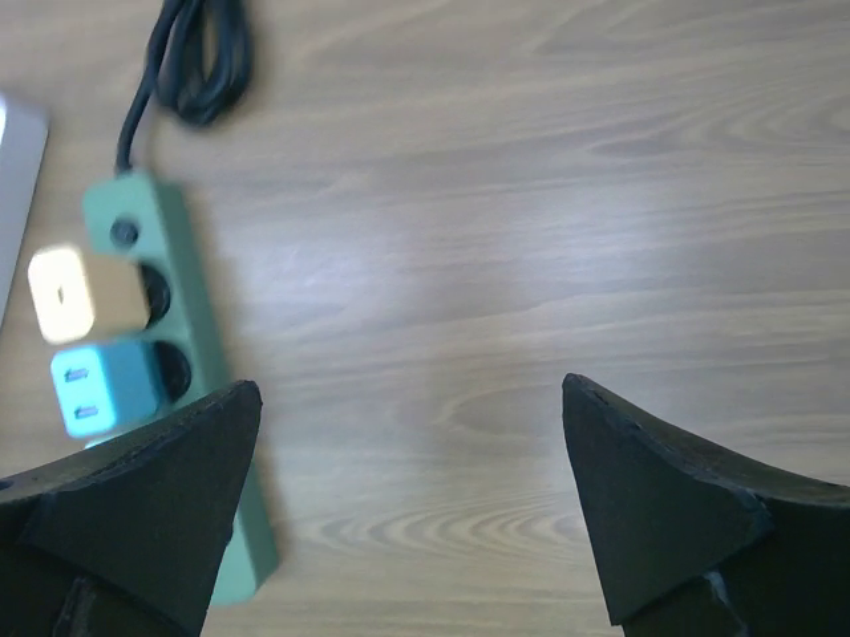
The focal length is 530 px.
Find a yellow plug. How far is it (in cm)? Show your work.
Position in the image: (89, 295)
Endpoints: (79, 248), (97, 337)
Apparent span = sqrt((97 - 79)^2 + (337 - 248)^2) = 91 px
Physical span: about 4.4 cm
Depth = focal length * physical span / apparent span = 530 * 4.4 / 91 = 25.6 cm
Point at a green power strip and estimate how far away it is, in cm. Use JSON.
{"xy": [140, 206], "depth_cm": 28.9}
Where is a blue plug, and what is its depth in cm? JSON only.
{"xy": [108, 384], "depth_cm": 24.4}
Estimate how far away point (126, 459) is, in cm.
9.0
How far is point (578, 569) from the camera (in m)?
0.30
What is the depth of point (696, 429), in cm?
28.1
